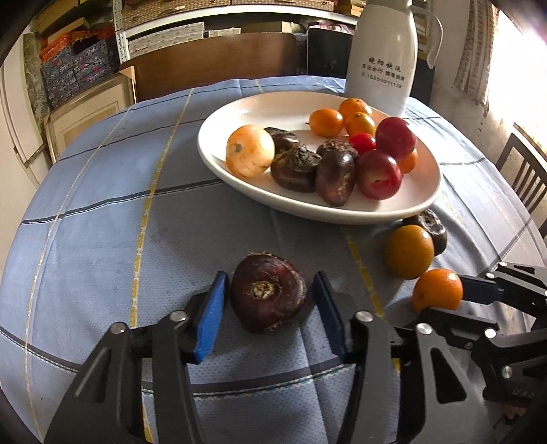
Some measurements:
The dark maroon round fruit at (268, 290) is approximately 39 millimetres in width.
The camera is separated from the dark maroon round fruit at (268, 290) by 103 millimetres.
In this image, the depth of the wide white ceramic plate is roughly 266 millimetres.
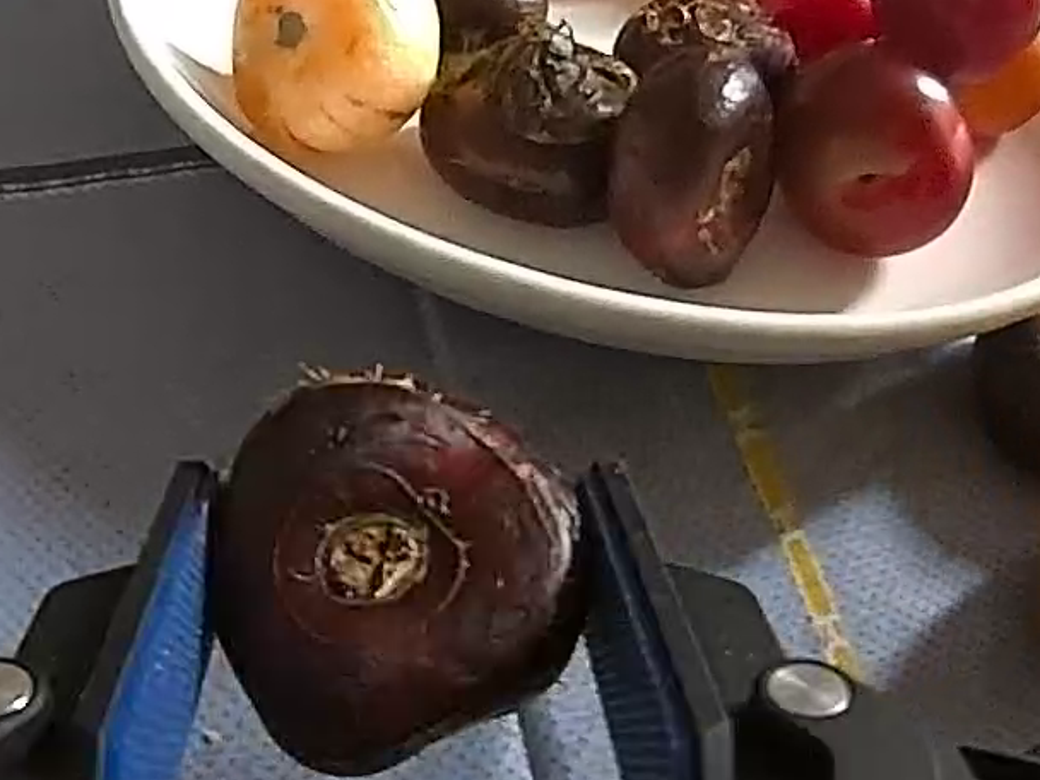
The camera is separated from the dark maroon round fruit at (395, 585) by 102 millimetres.
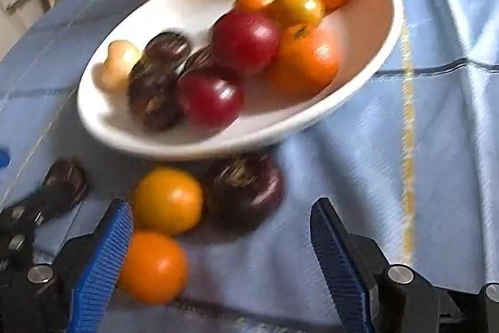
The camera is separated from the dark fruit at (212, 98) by 199 millimetres.
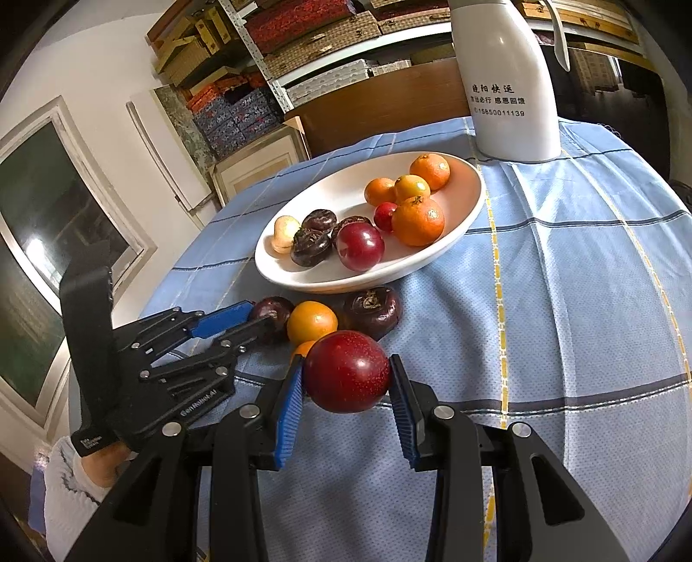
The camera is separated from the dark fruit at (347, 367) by 101 millimetres.
